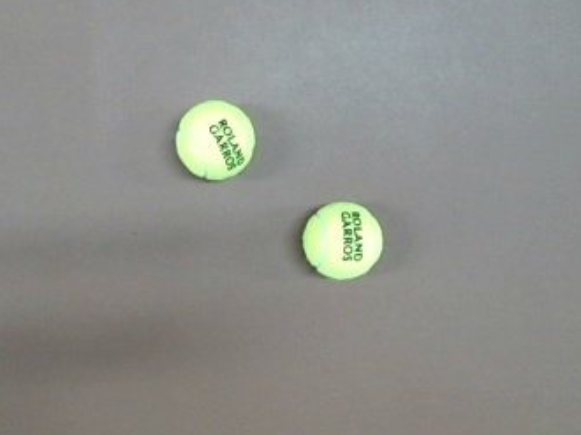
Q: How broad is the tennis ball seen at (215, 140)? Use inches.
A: 2.6 inches
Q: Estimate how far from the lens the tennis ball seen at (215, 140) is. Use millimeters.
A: 571 millimeters
